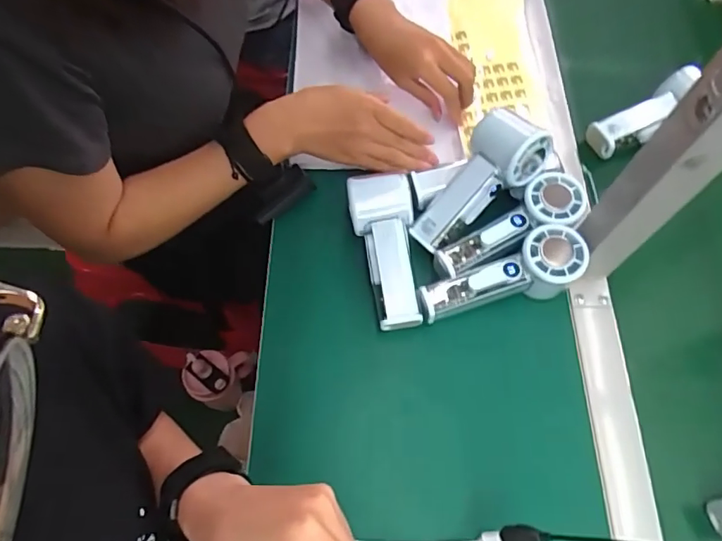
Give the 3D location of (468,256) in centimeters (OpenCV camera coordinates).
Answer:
(10.2, -1.4, 47.7)

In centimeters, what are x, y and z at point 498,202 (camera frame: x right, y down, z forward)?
(15.0, -7.4, 54.9)

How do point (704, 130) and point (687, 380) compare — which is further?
point (687, 380)

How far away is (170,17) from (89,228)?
8.23 inches

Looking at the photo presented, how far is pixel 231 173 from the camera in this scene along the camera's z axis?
0.484 m

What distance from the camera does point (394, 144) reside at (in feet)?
1.684

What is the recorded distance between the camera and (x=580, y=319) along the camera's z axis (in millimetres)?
487

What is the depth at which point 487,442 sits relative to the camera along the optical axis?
0.450 metres

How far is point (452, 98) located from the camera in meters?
0.562

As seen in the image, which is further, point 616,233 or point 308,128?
point 308,128

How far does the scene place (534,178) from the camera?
48.8cm

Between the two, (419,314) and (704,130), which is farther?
(419,314)

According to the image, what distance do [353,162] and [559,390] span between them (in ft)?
0.968

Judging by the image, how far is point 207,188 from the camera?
0.489 meters

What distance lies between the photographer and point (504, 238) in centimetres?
47.8

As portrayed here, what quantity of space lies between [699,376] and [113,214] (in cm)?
81.0

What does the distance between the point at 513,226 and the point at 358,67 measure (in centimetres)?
30.7

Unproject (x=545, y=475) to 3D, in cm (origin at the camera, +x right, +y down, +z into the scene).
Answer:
(15.7, 17.4, 42.6)

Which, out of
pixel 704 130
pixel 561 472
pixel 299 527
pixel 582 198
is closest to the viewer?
pixel 299 527

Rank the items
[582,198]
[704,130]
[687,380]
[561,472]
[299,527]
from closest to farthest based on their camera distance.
1. [299,527]
2. [704,130]
3. [561,472]
4. [582,198]
5. [687,380]

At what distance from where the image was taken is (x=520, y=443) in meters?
0.441

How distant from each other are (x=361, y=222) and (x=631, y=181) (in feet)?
0.774

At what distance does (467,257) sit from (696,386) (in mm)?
504
